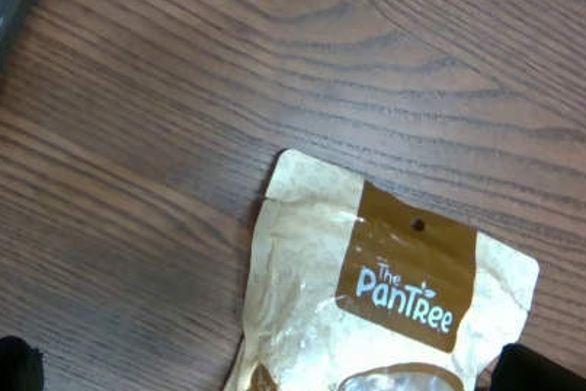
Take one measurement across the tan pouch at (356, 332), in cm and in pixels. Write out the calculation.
Real span ≈ 12.3 cm
Endpoints: (247, 304), (483, 366)
Span in pixels = √((483 - 247)² + (366 - 304)²) = 244 px
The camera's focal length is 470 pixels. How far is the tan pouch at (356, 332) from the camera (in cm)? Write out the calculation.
Depth = focal length · real span / span in pixels = 470 · 12.3 / 244 = 23.7 cm
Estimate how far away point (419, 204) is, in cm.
24.5
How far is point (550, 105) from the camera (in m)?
0.247
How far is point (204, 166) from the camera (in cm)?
23.3
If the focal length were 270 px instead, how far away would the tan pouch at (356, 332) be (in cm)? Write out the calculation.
Depth = focal length · real span / span in pixels = 270 · 12.3 / 244 = 13.6 cm
